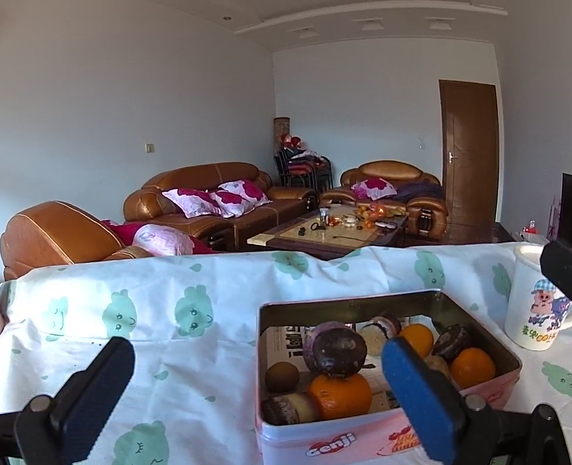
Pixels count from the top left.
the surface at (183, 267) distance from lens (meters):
0.331
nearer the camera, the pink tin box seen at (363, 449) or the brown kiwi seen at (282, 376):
pink tin box
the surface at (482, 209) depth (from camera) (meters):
3.711
